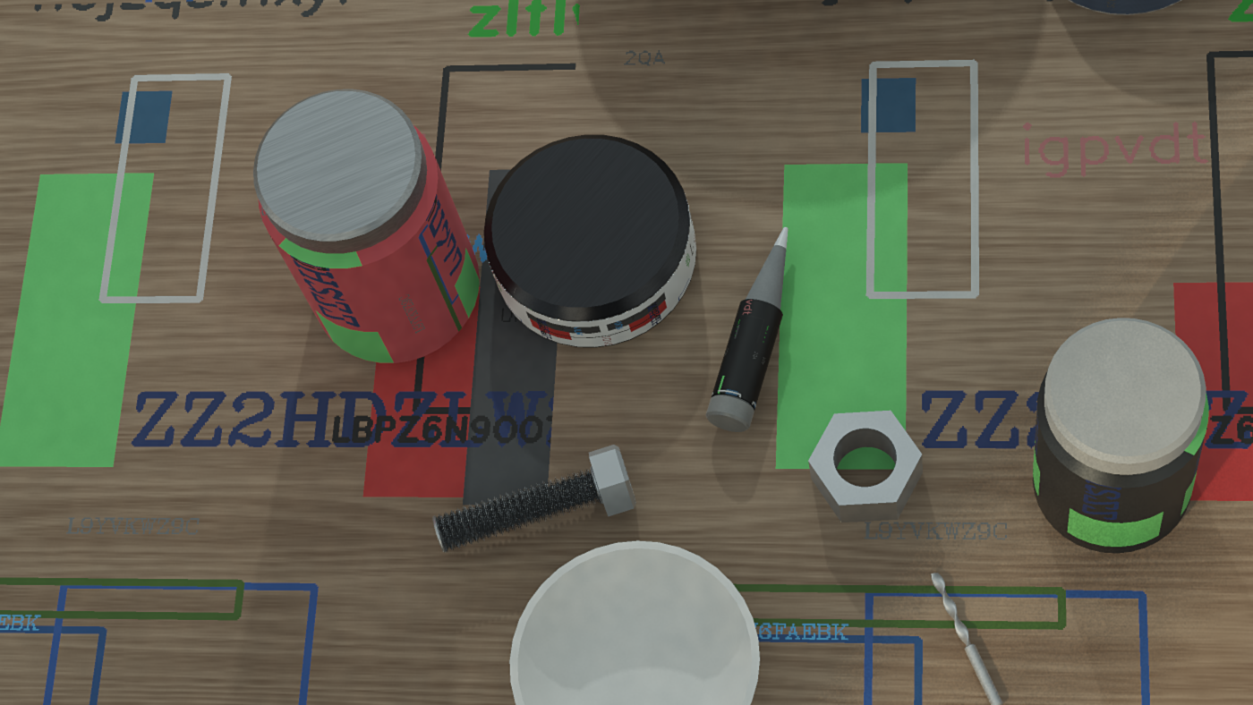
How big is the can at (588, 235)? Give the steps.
Actual size ≈ 8.8 cm
Edges: (559, 139), (622, 342)
Size in the image = √((622 − 559)² + (342 − 139)²) = 213 px
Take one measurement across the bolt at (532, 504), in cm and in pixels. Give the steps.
Actual size ≈ 7.9 cm
Edges: (437, 534), (628, 475)
Size in the image = √((628 − 437)² + (534 − 475)²) = 200 px
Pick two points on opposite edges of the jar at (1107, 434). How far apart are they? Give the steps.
Actual size ≈ 6.0 cm
Edges: (1036, 430), (1203, 441)
Size in the image = √((1203 − 1036)² + (441 − 430)²) = 167 px
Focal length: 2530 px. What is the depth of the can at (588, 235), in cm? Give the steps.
Depth = focal length × actual size ÷ size in the image = 2530 × 8.8 ÷ 213 = 104.5 cm
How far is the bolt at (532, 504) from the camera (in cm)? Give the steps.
Depth = focal length × actual size ÷ size in the image = 2530 × 7.9 ÷ 200 = 99.9 cm
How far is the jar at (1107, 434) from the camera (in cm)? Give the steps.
Depth = focal length × actual size ÷ size in the image = 2530 × 6.0 ÷ 167 = 90.9 cm
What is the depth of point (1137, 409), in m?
0.90
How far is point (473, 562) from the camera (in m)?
1.01
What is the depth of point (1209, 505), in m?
0.99
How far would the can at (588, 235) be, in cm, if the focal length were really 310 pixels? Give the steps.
Depth = focal length × actual size ÷ size in the image = 310 × 8.8 ÷ 213 = 12.8 cm
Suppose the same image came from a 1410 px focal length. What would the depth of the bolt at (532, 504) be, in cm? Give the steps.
Depth = focal length × actual size ÷ size in the image = 1410 × 7.9 ÷ 200 = 55.7 cm
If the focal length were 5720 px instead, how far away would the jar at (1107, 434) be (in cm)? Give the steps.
Depth = focal length × actual size ÷ size in the image = 5720 × 6.0 ÷ 167 = 205.5 cm
